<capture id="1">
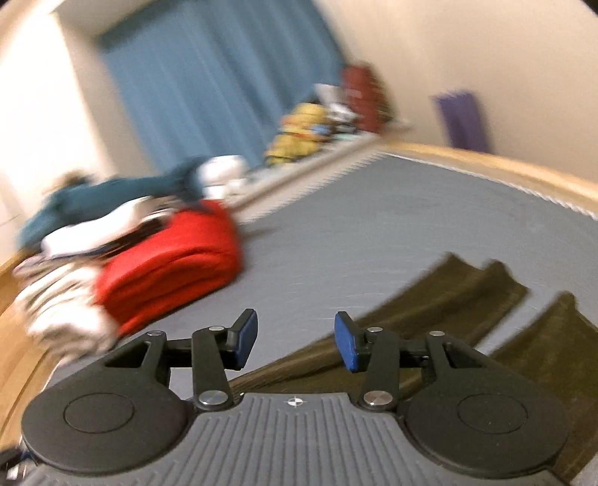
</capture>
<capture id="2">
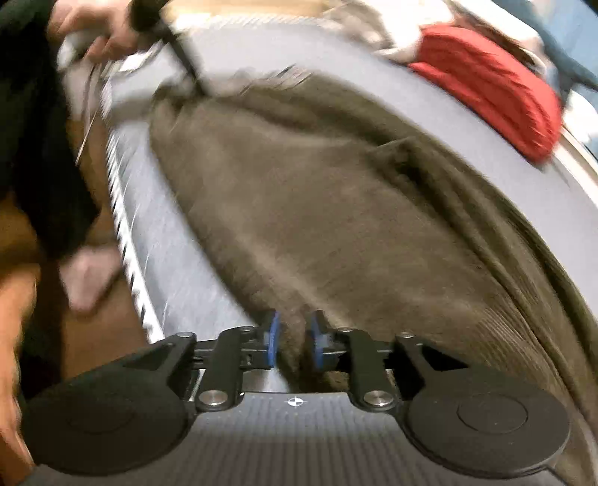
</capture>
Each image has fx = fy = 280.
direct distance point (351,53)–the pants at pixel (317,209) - 0.88 metres.
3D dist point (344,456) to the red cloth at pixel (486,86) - 0.99 metres.
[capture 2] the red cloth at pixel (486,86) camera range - 0.61 metres.
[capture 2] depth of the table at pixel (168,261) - 0.24 metres.
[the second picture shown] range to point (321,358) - 0.09 metres.
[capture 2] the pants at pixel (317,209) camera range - 0.29 metres.
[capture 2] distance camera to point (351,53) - 0.82 metres.
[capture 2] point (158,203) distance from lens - 0.28 metres.
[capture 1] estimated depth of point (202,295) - 0.91 metres.
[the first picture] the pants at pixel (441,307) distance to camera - 0.39 metres.
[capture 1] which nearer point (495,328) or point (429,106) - Point (495,328).
